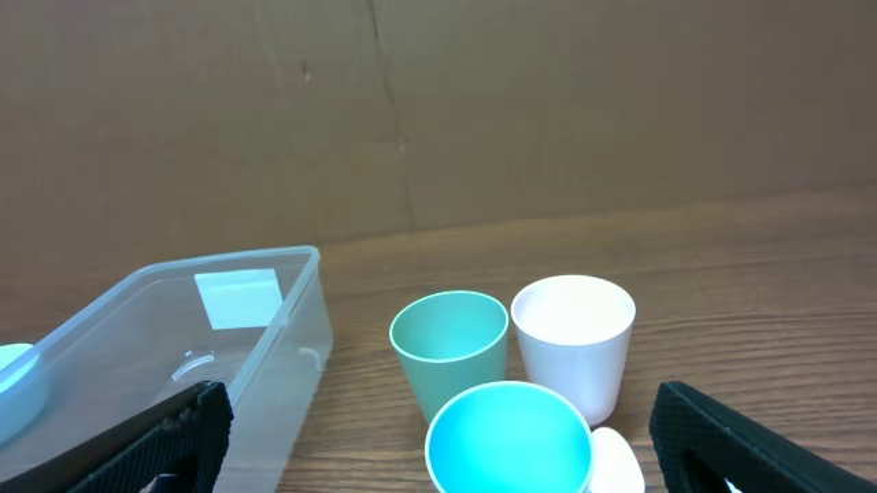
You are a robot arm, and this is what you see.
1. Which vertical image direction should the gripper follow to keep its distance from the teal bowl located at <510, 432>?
up
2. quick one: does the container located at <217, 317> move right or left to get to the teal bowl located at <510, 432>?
right
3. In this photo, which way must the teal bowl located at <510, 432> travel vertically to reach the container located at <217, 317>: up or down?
up
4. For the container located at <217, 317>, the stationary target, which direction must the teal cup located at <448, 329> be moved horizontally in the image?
left
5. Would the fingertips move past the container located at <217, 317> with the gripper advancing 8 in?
no
